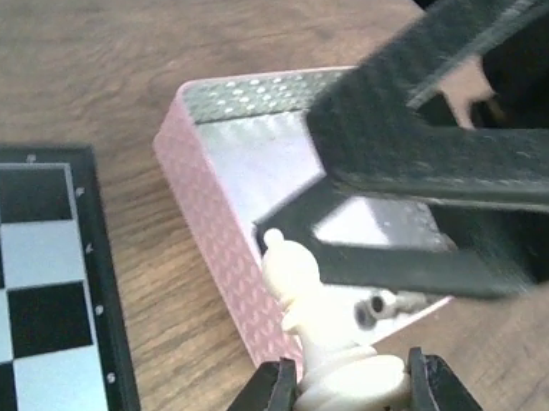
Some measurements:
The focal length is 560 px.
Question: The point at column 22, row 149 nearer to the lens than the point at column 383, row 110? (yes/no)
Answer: no

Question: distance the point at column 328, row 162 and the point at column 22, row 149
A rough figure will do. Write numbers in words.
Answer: twenty-five centimetres

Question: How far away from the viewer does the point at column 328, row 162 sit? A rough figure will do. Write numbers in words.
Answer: eight centimetres

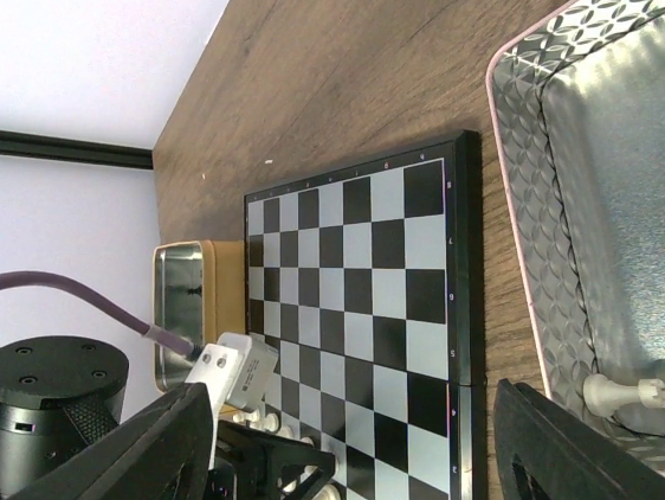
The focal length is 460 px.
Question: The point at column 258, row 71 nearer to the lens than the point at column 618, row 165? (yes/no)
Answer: no

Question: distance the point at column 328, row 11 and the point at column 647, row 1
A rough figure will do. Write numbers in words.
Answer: twenty-seven centimetres

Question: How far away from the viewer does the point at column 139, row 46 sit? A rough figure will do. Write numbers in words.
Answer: sixty-three centimetres

